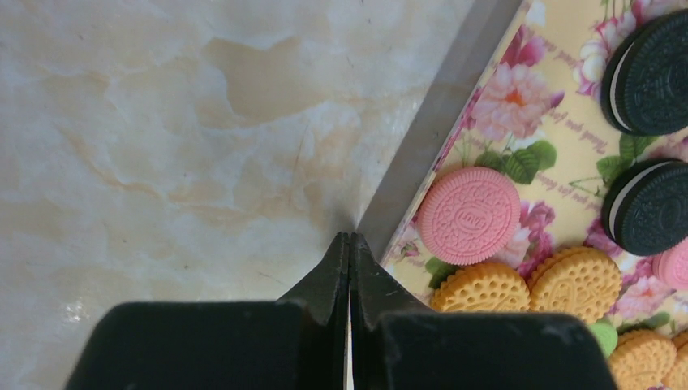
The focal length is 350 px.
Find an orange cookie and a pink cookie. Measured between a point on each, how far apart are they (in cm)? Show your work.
Orange cookie: at (486, 288), depth ~ 15.8 cm
Pink cookie: at (469, 213), depth ~ 14.7 cm
Gap across the image ~ 3.6 cm
Depth gap = 15.8 - 14.7 = 1.1 cm
Total distance = sqrt(gap across the image**2 + depth gap**2) = sqrt(3.6**2 + 1.1**2) = 3.8 cm
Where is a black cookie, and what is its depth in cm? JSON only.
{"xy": [646, 201], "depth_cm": 15.2}
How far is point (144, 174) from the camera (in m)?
0.127
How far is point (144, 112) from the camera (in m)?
0.119
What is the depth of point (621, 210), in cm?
15.5
